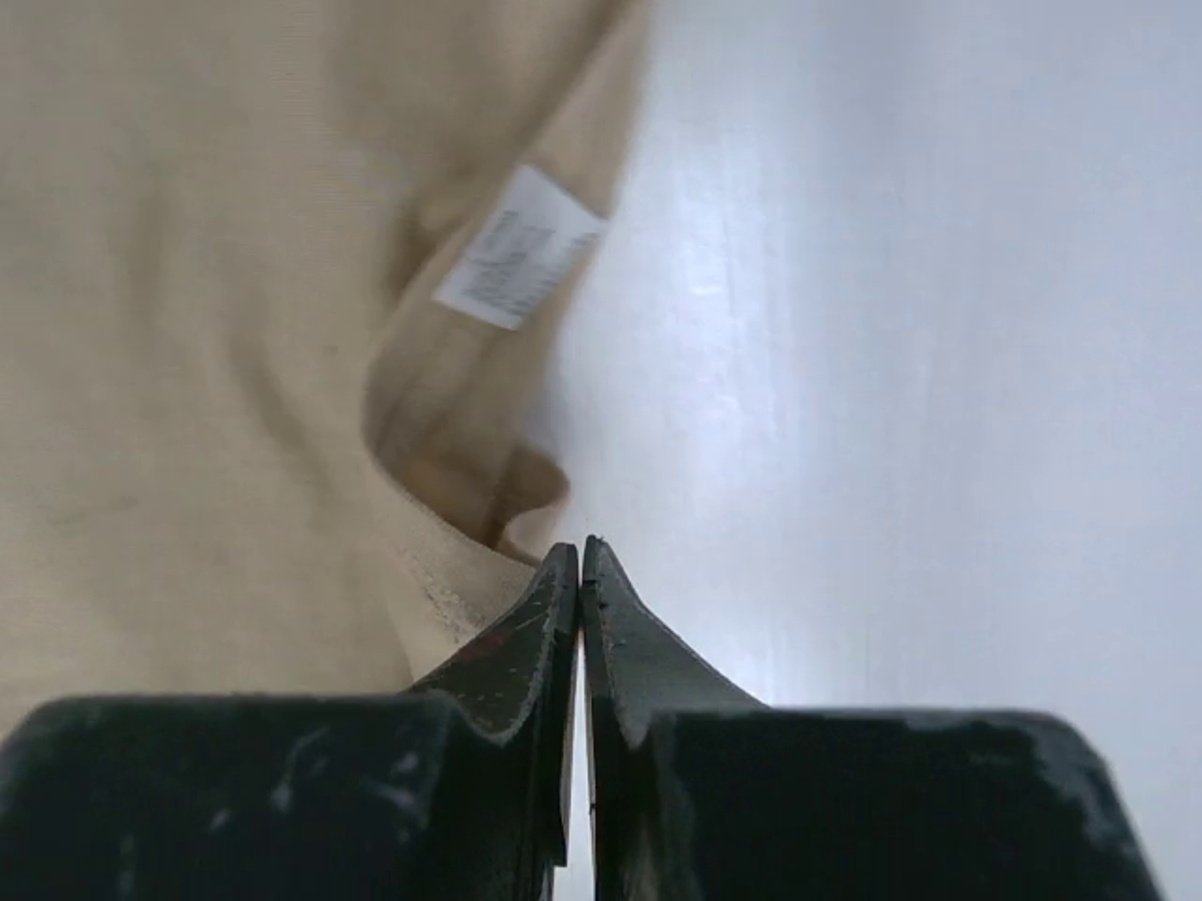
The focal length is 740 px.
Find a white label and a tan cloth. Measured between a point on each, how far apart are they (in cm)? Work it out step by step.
White label: pixel (517, 273), depth: about 16.1 cm
Tan cloth: pixel (190, 376), depth: about 16.9 cm
Offset in the image plane: about 8.0 cm
Depth offset = 16.9 - 16.1 = 0.8 cm
Straight-line distance = sqrt(offset in the image plane^2 + depth offset^2) = sqrt(8.0^2 + 0.8^2) = 8.0 cm
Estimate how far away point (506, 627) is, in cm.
9.7
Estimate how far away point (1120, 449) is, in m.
0.197
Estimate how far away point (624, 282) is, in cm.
16.8
